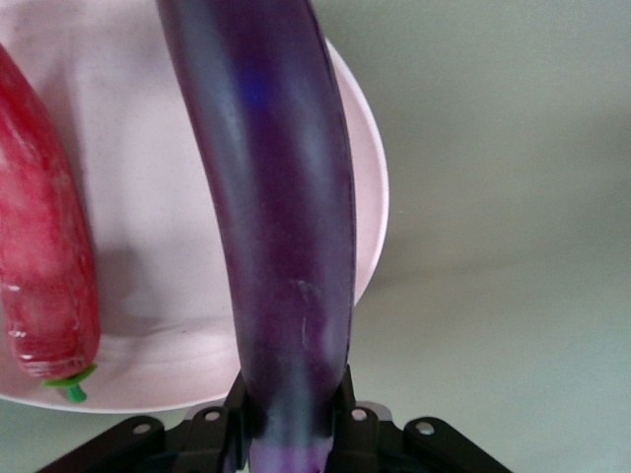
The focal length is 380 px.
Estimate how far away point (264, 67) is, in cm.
7.4
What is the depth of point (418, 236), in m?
0.213
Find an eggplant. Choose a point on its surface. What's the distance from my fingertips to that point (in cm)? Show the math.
Where the fingertips would meet: at (294, 385), depth ≈ 16.4 cm
Eggplant: at (254, 74), depth ≈ 7.4 cm
Forward = object depth - fingertip depth = 7.4 - 16.4 = -9.0 cm
Right of the fingertips ≈ -0.2 cm
Down from the fingertips ≈ -9.5 cm
Distance = √(forward² + right² + down²) = √((-9.0)² + (-0.2)² + (-9.5)²) = 13.1 cm
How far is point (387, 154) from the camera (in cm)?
18.3
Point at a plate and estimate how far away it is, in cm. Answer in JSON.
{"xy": [93, 58], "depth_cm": 13.0}
